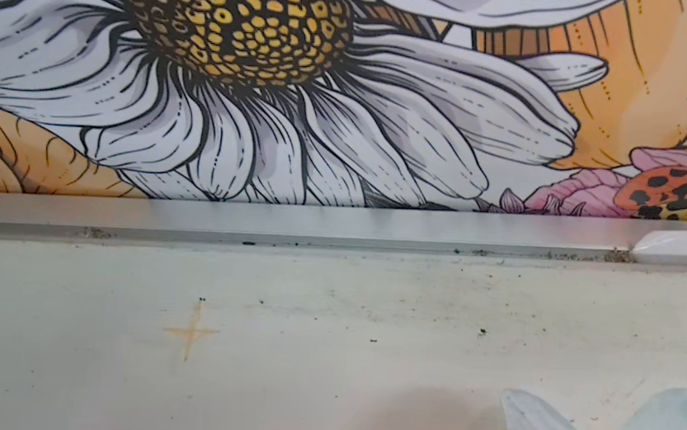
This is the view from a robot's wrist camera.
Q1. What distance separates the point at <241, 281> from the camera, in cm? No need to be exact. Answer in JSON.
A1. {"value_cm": 37}

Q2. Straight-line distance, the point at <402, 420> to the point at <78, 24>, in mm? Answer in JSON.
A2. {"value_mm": 231}

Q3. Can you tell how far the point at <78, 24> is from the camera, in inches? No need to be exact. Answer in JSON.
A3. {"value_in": 12}

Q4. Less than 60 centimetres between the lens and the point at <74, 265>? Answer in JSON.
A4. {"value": true}

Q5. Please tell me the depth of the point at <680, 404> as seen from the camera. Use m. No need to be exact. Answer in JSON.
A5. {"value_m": 0.25}

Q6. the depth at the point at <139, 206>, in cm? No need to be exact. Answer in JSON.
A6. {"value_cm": 44}

